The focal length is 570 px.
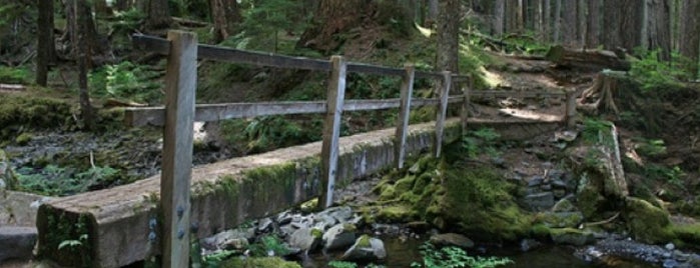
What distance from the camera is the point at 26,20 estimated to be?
991 inches

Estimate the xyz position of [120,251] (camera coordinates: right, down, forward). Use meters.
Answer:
(-1.20, 0.62, 3.02)

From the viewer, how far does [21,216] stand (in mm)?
5352

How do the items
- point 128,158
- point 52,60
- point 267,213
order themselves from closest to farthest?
point 267,213, point 128,158, point 52,60

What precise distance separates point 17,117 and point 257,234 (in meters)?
9.69

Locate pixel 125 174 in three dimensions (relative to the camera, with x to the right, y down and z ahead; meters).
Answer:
(-4.52, 0.82, 11.57)

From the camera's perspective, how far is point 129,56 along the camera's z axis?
22.0 m

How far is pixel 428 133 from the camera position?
9.38m

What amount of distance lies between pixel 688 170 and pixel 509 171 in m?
4.08

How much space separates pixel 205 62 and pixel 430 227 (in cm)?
1196

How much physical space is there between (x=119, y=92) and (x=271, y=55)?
47.0 ft

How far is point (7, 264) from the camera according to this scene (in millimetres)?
3740

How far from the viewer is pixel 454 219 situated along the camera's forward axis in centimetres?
976

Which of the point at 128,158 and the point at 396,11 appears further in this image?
the point at 396,11

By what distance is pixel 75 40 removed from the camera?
643 inches

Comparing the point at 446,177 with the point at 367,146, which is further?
the point at 446,177

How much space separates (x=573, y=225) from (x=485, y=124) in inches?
114

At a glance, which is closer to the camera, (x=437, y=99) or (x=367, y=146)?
(x=367, y=146)

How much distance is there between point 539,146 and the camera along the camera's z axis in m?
11.9

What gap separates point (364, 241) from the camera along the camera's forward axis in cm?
854

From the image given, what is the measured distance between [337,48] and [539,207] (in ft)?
25.3

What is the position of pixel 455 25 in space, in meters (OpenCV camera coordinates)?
(2.25, -2.32, 12.29)

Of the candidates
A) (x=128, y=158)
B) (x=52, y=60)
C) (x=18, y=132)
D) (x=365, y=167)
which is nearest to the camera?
(x=365, y=167)
